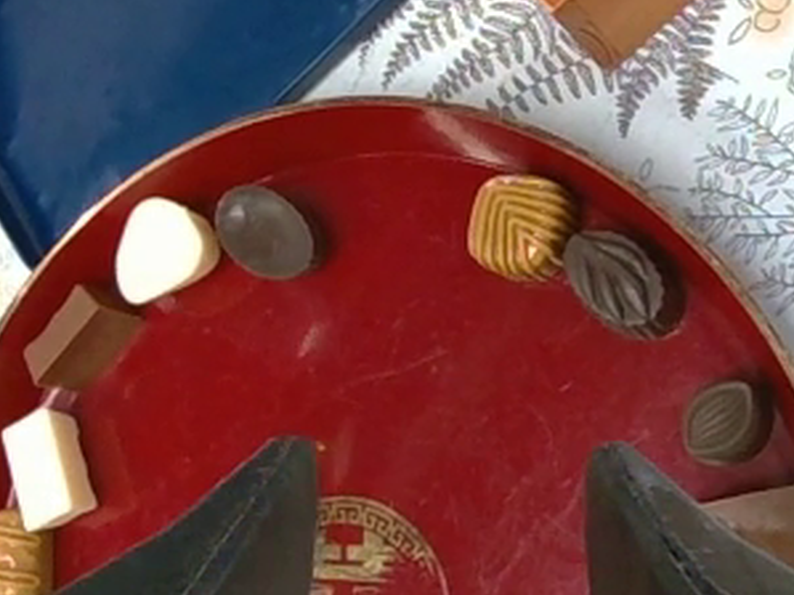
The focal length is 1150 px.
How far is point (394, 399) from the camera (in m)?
0.34
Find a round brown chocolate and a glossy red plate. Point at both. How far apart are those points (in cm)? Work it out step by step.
Round brown chocolate: at (620, 285), depth ≈ 30.3 cm
Glossy red plate: at (455, 381), depth ≈ 33.4 cm
Gap in the image plane ≈ 5.1 cm
Depth gap = 33.4 - 30.3 = 3.1 cm
Straight-line distance = √(gap in the image plane² + depth gap²) = √(5.1² + 3.1²) = 6.0 cm
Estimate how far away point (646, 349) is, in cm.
31.2
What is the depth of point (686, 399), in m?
0.30
